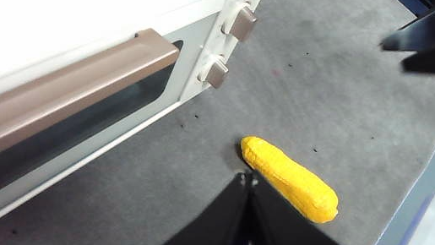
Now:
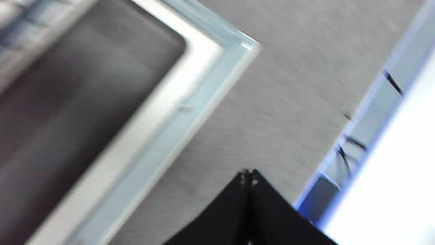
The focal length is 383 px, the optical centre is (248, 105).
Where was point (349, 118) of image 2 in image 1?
out of view
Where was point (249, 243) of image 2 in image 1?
on the gripper
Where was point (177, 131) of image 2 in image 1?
out of view
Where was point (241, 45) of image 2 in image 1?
hidden
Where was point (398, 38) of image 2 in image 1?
[385, 220]
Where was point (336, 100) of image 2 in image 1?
out of view
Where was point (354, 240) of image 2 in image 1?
out of view
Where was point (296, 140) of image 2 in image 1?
out of view
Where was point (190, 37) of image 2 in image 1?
hidden
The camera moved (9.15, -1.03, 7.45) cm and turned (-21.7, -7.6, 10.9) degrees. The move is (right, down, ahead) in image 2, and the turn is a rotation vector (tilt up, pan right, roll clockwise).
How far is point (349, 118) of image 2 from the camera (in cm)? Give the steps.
Same point in image 1: out of view, so can't triangulate
Depth by eye ≈ 37.1 cm
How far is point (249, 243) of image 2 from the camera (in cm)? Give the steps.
Same point in image 1: it moves with the camera, so can't triangulate
Depth by eye ≈ 11.7 cm
